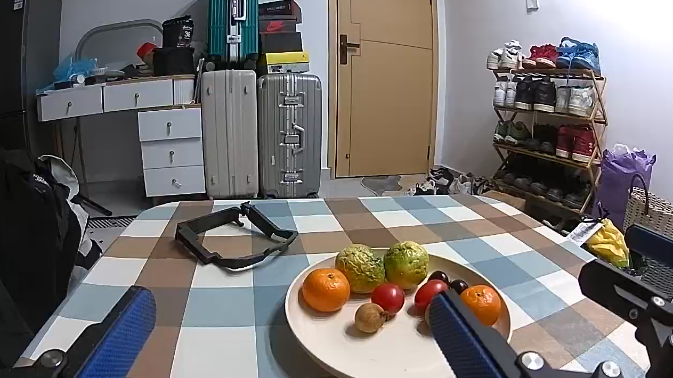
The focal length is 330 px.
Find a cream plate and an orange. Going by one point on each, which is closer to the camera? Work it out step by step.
Cream plate: at (402, 361), depth ≈ 21.3 cm
Orange: at (325, 288), depth ≈ 26.7 cm
Depths: 21.3 < 26.7
Answer: cream plate
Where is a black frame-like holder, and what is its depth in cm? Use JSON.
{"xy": [188, 231], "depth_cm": 39.6}
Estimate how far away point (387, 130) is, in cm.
242.6
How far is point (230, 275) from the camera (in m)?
0.345
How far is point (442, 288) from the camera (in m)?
0.261
